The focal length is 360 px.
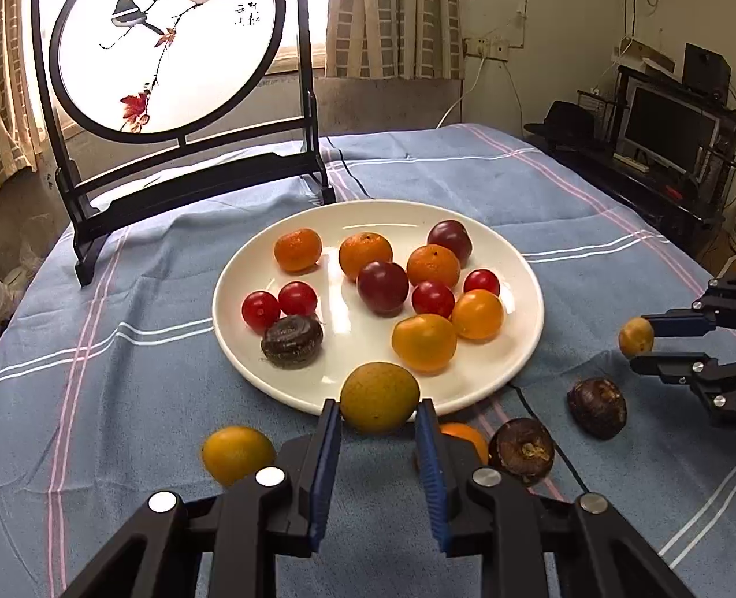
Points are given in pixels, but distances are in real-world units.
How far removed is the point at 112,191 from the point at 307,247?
0.55 metres

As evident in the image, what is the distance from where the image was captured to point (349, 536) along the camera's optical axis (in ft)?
0.51

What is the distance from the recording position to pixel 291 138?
106.4 cm

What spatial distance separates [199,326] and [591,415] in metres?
0.31

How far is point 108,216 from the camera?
0.38 meters

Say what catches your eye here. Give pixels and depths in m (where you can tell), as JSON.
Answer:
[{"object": "black stand", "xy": [168, 41]}, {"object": "monitor", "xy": [671, 127]}, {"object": "yellow-green fruit", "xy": [379, 398], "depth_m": 0.110}, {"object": "white plate", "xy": [521, 289], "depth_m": 0.270}]

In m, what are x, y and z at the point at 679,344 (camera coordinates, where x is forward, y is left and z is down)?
(0.218, -0.271, 0.033)

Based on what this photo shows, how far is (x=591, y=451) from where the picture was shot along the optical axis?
7.13 inches

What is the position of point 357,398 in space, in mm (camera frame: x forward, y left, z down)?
(111, 4, 32)

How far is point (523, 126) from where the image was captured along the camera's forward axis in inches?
48.23

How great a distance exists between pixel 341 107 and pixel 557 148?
812 millimetres

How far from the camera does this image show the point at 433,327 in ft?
0.71

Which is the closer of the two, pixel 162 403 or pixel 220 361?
pixel 162 403

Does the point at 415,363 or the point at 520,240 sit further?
the point at 520,240

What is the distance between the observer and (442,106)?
1105 mm

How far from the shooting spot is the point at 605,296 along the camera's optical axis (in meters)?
0.30

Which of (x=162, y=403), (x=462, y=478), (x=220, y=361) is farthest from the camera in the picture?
(x=220, y=361)

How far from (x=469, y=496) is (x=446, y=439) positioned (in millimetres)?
24
